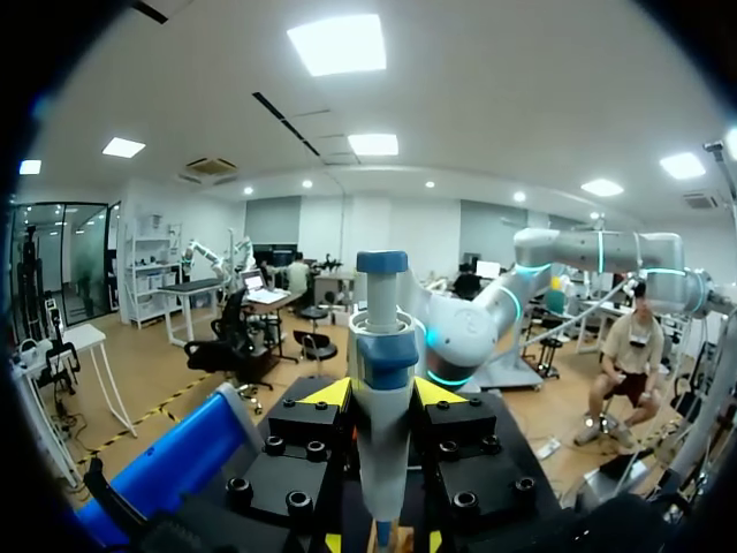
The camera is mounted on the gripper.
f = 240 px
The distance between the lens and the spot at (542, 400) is 68.6 inches.
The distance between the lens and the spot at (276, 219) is 211.2 inches.
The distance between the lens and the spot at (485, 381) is 79.5 inches.
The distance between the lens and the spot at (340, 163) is 140.4 inches.
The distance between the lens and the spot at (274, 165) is 133.9 inches.
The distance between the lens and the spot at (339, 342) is 124.0 inches.
